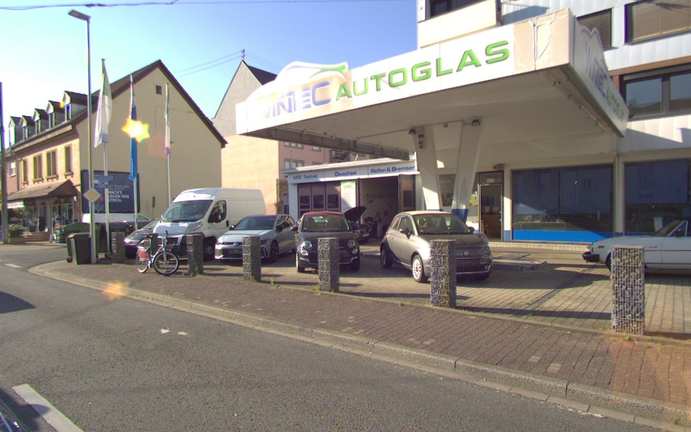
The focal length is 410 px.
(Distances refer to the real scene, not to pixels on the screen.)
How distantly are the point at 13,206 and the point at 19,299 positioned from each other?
100 ft

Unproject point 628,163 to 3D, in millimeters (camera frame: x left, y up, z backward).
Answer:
(-9546, 1719, -14277)

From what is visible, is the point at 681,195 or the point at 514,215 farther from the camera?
the point at 514,215

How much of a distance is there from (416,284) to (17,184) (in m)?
41.4

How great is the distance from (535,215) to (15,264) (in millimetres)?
20286

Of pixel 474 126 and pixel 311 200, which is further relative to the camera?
pixel 311 200

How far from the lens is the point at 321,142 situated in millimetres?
13568

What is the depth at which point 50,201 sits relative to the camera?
26.7 metres

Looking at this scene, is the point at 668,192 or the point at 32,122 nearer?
the point at 668,192

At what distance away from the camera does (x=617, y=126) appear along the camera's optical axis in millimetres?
11677

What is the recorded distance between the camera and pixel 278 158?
40937mm

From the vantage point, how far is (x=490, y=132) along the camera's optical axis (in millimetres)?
13719

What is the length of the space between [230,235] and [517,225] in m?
11.4

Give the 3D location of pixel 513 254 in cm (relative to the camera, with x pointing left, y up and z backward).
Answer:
(-563, -124, -1406)

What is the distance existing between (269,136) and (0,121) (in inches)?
966

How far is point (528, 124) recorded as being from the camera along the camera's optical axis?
1265cm

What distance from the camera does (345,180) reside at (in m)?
22.4

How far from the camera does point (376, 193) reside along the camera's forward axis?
24.3m

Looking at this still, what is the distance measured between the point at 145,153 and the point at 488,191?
24.1m

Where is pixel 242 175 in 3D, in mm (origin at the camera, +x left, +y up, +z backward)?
(11169, 4202, -44330)

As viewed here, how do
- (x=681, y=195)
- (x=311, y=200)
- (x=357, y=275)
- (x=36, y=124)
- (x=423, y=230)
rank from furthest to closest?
(x=36, y=124), (x=311, y=200), (x=681, y=195), (x=357, y=275), (x=423, y=230)

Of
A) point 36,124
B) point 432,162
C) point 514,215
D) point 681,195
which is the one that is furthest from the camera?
point 36,124

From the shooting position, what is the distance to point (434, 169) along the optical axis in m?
12.3
